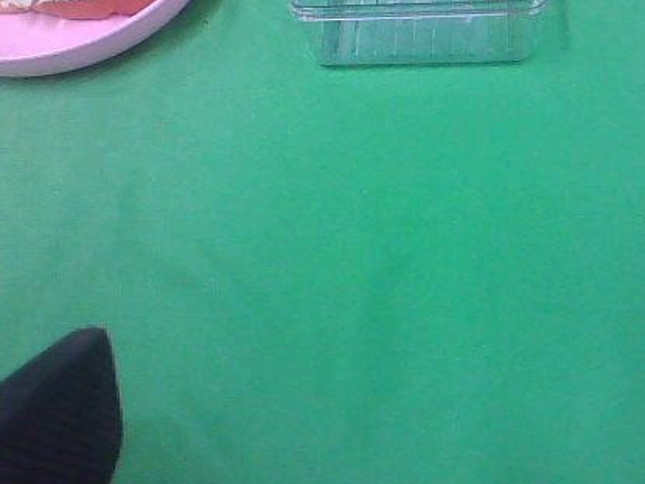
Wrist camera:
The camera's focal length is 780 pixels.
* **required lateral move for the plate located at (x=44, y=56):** Left.
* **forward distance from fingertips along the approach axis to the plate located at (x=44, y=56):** 31.9 cm.
